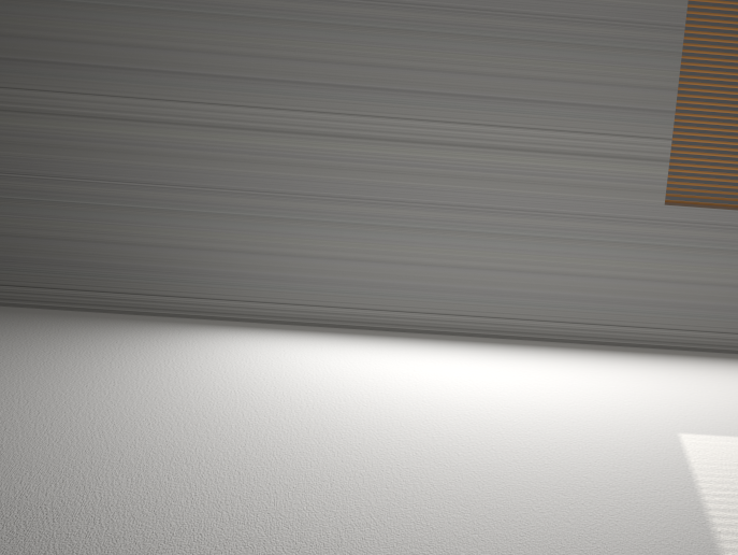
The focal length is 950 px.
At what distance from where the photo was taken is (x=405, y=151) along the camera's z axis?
4.18 m

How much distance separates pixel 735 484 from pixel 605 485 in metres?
0.42

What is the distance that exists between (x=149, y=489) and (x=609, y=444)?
1.51 metres

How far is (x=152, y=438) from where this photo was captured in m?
2.92

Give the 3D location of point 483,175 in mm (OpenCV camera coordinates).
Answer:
(513, -454, 4230)

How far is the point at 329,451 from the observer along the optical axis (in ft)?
9.66

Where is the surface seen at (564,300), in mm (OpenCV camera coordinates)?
(889, 101, 4379)

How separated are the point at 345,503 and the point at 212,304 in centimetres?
184

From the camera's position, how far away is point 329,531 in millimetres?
2443

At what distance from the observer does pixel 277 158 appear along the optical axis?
4.15 m

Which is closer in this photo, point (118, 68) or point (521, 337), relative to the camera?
point (118, 68)

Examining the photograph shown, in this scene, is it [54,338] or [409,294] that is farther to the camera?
[409,294]

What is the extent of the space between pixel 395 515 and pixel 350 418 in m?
0.69

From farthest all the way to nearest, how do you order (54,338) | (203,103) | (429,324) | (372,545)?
1. (429,324)
2. (203,103)
3. (54,338)
4. (372,545)

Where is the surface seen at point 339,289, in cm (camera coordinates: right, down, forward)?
(-13, 5, 429)

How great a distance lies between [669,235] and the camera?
14.3 feet

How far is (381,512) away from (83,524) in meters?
0.76

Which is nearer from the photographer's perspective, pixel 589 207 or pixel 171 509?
pixel 171 509

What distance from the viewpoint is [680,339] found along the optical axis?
4.46 meters

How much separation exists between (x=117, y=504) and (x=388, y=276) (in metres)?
2.04

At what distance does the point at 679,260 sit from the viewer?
14.4 ft

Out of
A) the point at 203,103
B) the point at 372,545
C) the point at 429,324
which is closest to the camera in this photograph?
the point at 372,545

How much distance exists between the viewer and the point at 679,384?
394 cm
